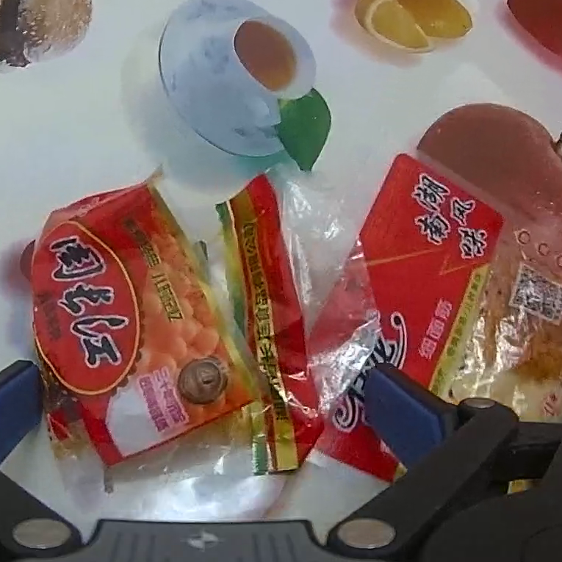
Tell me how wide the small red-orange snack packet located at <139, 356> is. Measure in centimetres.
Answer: 5.1 centimetres
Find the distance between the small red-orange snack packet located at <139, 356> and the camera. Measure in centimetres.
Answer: About 14.3 centimetres from the camera.
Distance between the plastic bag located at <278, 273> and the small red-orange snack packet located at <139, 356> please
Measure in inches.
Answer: Roughly 1.9 inches in a straight line.
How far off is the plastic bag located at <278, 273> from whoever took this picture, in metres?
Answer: 0.162 metres.
